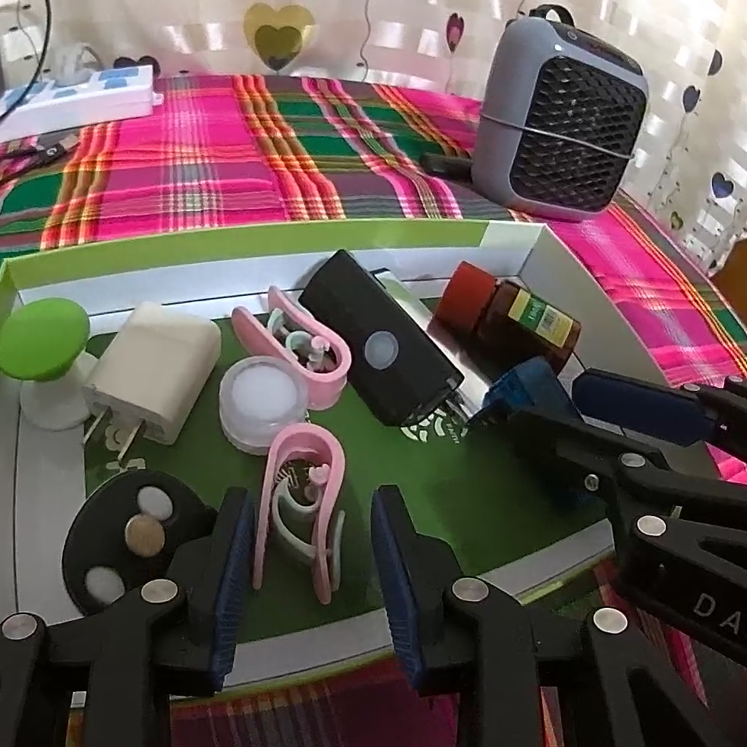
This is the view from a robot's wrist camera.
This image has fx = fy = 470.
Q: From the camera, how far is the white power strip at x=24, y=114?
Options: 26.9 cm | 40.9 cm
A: 26.9 cm
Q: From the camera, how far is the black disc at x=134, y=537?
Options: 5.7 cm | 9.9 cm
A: 9.9 cm
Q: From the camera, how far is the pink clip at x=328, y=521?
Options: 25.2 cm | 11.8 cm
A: 11.8 cm
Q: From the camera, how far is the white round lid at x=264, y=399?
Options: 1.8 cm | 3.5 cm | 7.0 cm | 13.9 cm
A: 13.9 cm
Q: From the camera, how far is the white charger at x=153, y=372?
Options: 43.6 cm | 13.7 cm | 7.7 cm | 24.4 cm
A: 13.7 cm
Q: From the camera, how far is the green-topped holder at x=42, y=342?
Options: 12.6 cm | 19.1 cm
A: 12.6 cm
